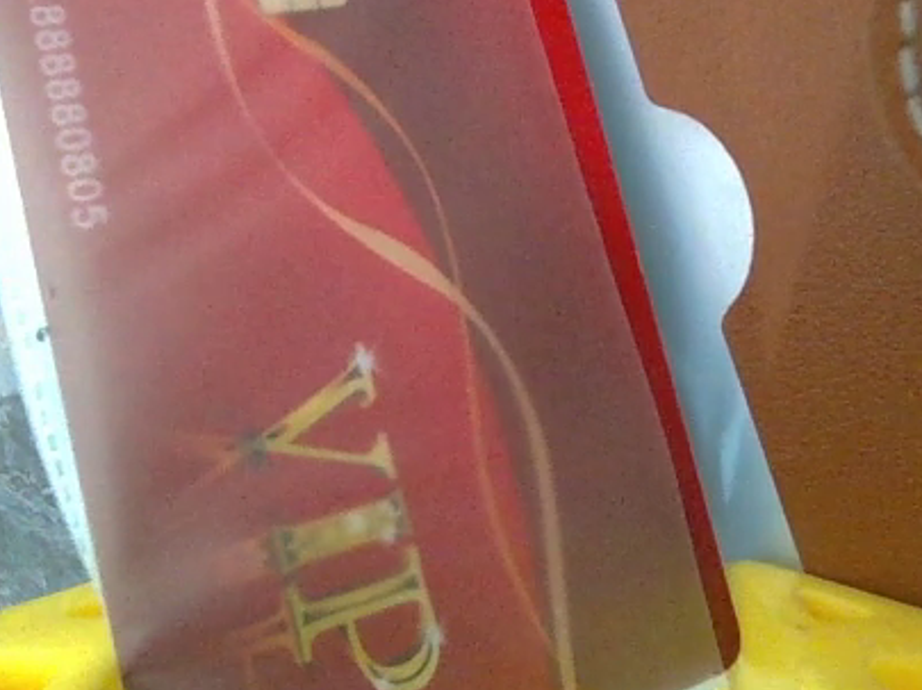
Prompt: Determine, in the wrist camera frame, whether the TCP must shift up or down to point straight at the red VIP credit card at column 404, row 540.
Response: Up

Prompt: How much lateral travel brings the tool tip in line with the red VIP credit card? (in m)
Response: 0.006 m left

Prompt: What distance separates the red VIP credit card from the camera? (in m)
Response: 0.075 m

